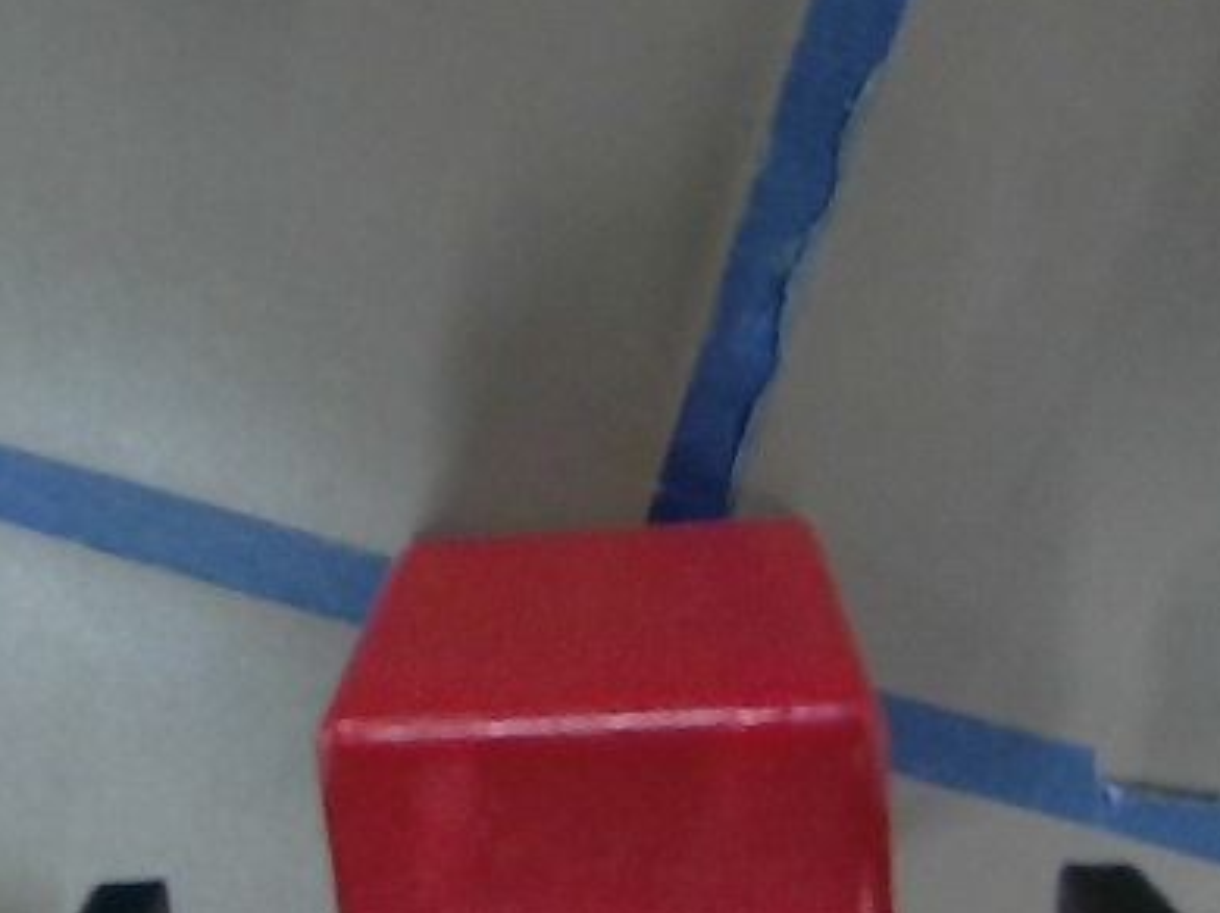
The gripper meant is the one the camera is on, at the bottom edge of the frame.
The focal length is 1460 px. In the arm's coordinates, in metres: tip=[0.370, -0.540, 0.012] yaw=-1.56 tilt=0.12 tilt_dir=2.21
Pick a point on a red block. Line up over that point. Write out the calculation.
Red block: pixel (602, 855)
Spot straight below the gripper: (604, 904)
Offset right in the picture ≈ 0.001 m
Offset up in the picture ≈ 0.022 m
Picture right, in the arm's axes = (cos(yaw), sin(yaw)) = (cos(-1.56), sin(-1.56)) = (0.011, -1.000)
Picture up, in the arm's axes = (-sin(yaw), cos(yaw)) = (1.000, 0.011)
Move = offset right × picture right + offset up × picture up = 0.001 × (0.011, -1.000) + 0.022 × (1.000, 0.011) = (0.022, -0.001) m
New position = tip + move = (0.370, -0.540) + (0.022, -0.001) = (0.392, -0.541) m
Distance to move = √(0.022² + (-0.001)²) = 0.022 m
Lined up already (within 0.02 m)? 0.022 ≥ 0.02, so no
